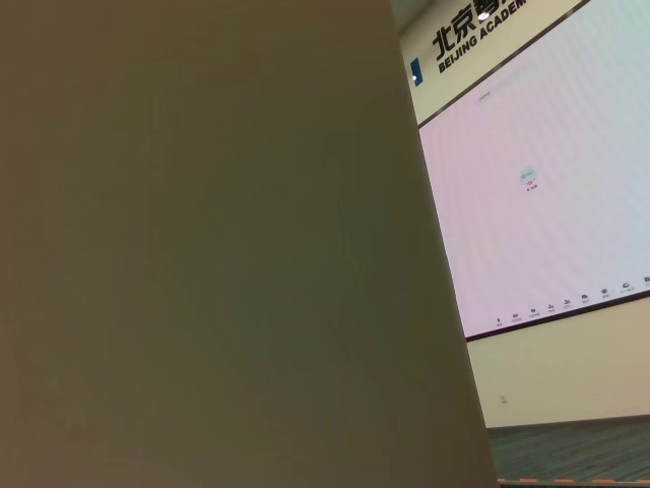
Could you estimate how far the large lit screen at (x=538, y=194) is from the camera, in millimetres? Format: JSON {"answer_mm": 5263}
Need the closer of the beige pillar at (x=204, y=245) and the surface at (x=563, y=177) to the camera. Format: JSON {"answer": "beige pillar at (x=204, y=245)"}
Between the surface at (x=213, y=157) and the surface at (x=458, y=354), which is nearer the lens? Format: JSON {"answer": "surface at (x=213, y=157)"}
